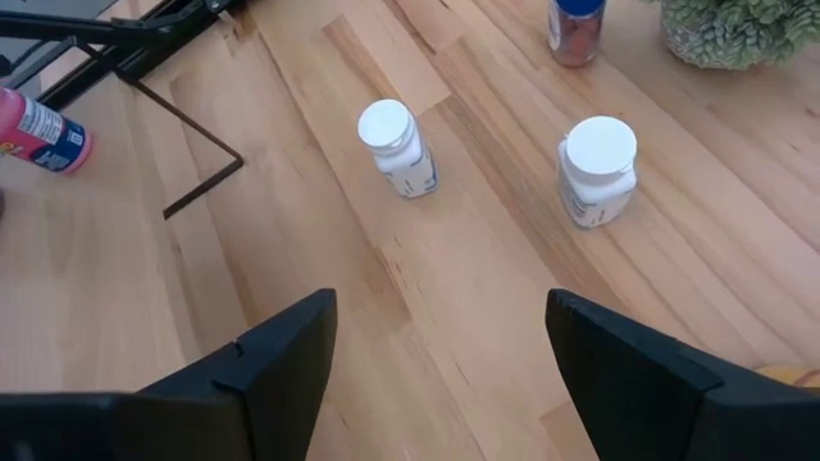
Input: If I want the fingers aimed exactly at the pink bottle at pixel x=44, y=138, how do I shift them without going forward?
a. right 24.6 centimeters; up 2.0 centimeters b. left 24.6 centimeters; up 2.0 centimeters
Output: b.
Input: Which direction and how far sideways to align the fingertips with the green spiky plant at pixel x=727, y=33?
a. left 18.5 centimeters b. right 18.5 centimeters
Output: b.
Input: How far does the hand have to reach forward to get level with the pink bottle at pixel x=44, y=138?
a. 36.5 centimeters b. 17.4 centimeters
Output: b.
Input: what's the forward distance to the green spiky plant at pixel x=727, y=33 from the fingertips along the gripper's axis
a. 4.9 centimeters b. 18.2 centimeters c. 2.5 centimeters d. 9.4 centimeters
Output: b.
